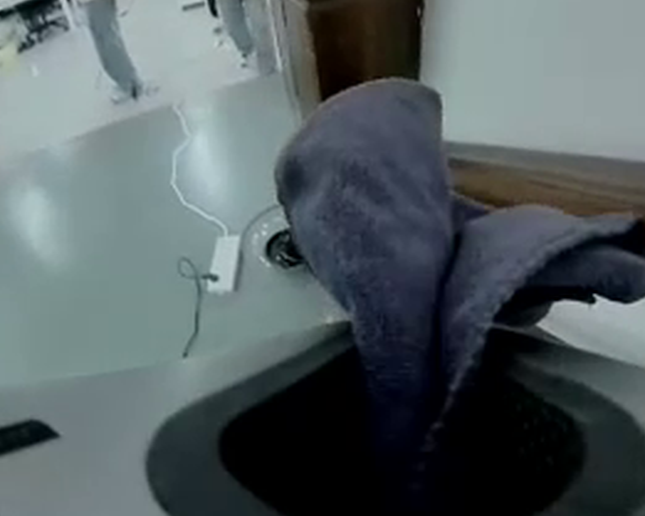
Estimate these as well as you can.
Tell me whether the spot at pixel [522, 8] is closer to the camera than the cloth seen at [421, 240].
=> Nope.
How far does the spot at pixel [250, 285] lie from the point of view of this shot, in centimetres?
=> 153 centimetres or so.
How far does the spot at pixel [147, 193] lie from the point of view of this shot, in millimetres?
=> Approximately 1915 millimetres.
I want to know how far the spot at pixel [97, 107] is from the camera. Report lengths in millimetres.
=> Estimated at 2508 millimetres.
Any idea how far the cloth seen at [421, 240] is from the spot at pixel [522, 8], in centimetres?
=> Close to 27 centimetres.
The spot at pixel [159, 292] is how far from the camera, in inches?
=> Depth: 62 inches.
